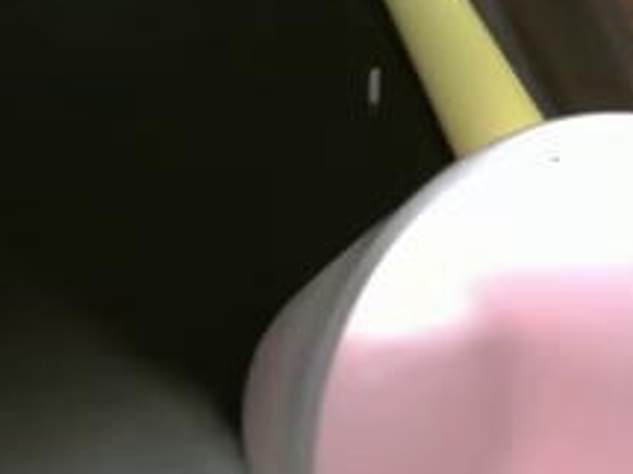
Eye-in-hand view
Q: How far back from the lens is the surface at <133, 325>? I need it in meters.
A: about 0.168 m
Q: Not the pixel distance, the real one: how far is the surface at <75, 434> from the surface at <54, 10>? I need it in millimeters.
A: about 73 mm
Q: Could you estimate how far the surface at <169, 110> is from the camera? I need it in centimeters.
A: about 17.4 cm
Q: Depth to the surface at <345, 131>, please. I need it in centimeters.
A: about 18.3 cm
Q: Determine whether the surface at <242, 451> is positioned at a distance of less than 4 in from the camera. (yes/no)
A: no
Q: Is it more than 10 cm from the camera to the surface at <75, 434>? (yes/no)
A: yes
